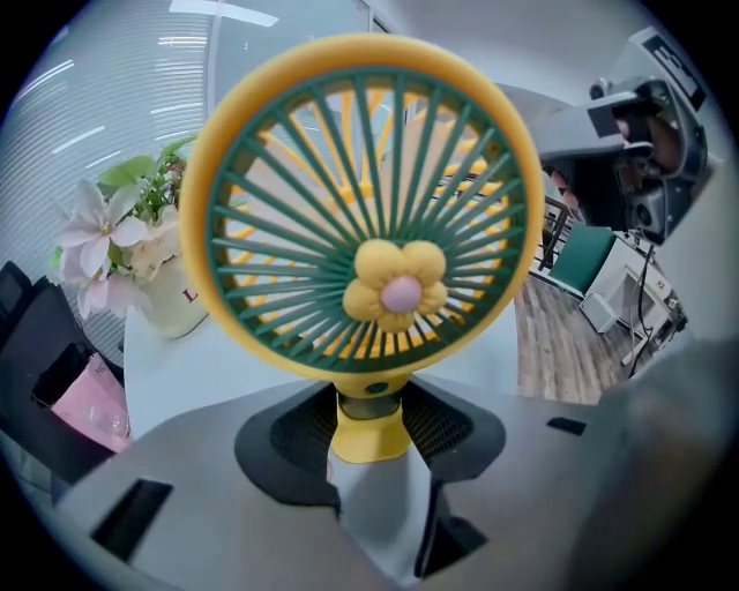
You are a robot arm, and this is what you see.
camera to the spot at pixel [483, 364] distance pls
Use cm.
13.5
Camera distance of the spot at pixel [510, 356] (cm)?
13.8
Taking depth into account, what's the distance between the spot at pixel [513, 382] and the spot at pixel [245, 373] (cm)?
23.1
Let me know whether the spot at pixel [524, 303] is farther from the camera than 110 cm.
yes
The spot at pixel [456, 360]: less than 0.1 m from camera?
no
